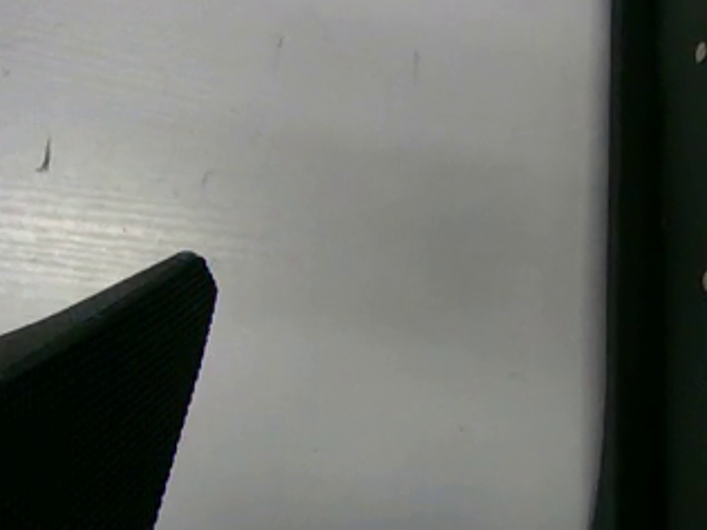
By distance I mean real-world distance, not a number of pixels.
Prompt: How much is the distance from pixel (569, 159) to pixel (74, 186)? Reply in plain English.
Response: Best guess: 22.4 cm.

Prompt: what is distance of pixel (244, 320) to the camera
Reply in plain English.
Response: About 38.5 cm from the camera.

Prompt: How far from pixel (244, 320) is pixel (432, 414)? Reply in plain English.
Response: ~9.1 cm

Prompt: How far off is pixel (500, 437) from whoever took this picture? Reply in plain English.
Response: Somewhere near 39.9 cm.

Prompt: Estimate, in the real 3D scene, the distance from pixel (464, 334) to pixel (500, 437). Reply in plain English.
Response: Best guess: 4.9 cm.

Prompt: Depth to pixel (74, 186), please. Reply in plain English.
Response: The depth is 37.9 cm.

